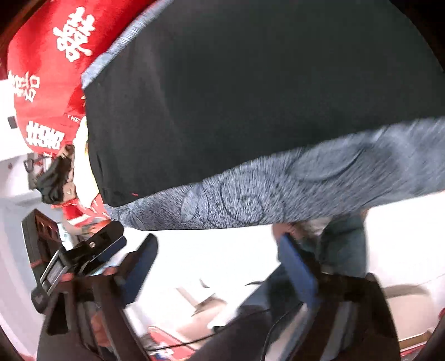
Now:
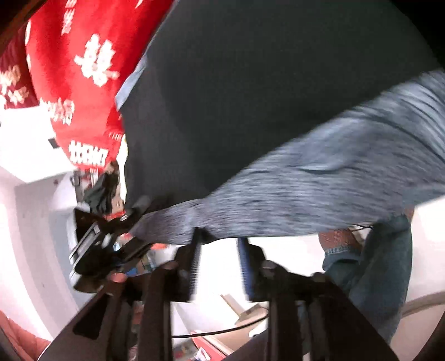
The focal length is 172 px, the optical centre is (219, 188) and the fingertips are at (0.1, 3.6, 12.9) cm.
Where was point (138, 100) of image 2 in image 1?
[110, 81]
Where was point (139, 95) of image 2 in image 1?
[112, 76]
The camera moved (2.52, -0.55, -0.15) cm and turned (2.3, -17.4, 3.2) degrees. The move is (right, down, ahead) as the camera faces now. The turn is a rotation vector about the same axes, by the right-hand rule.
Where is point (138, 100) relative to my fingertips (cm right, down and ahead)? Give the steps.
Same point in image 1: (110, 81)
Lens distortion: too large to triangulate
Depth by eye ≈ 23.3 cm
Right of the camera ≈ -13.2 cm
Down from the camera ≈ -14.5 cm
Offset = (right, down, depth) - fingertips = (-13.2, -14.5, 23.3) - (0.1, 3.6, 12.9) = (-13.3, -18.1, 10.4) cm
Between the fingers? no
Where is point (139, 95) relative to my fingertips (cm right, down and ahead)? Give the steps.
Same point in image 1: (112, 76)
Lens distortion: too large to triangulate
Depth by eye ≈ 23.3 cm
Right of the camera ≈ -13.2 cm
Down from the camera ≈ -15.4 cm
Offset = (right, down, depth) - fingertips = (-13.2, -15.4, 23.3) - (0.1, 3.6, 12.9) = (-13.3, -19.0, 10.4) cm
Between the fingers? no
